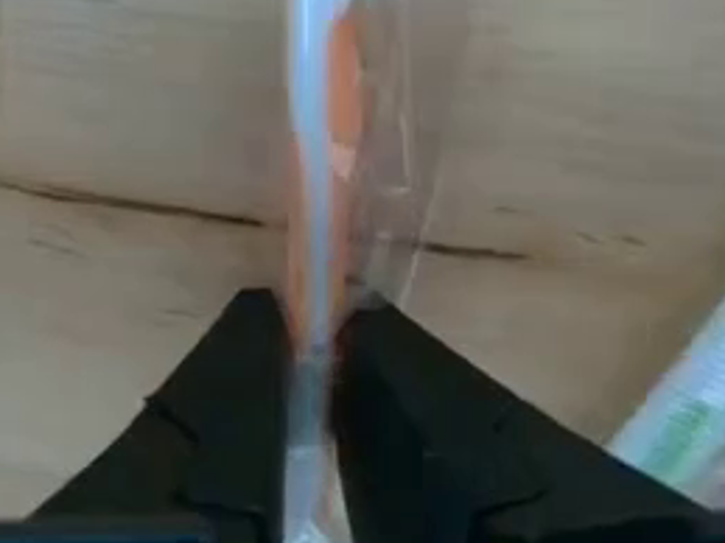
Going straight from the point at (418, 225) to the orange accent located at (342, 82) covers 2.0 centimetres.
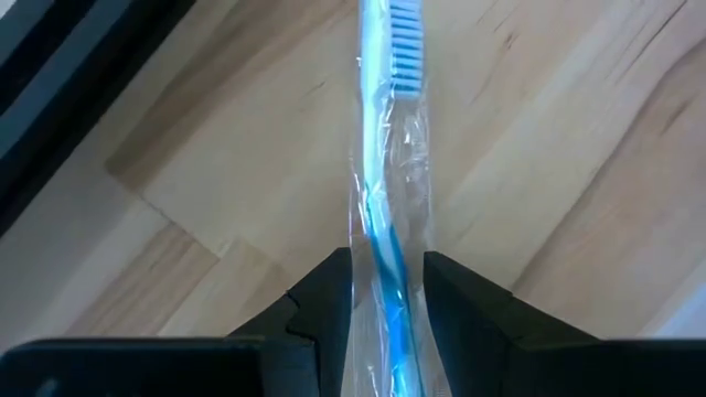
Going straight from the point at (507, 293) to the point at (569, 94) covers 7.3 centimetres.
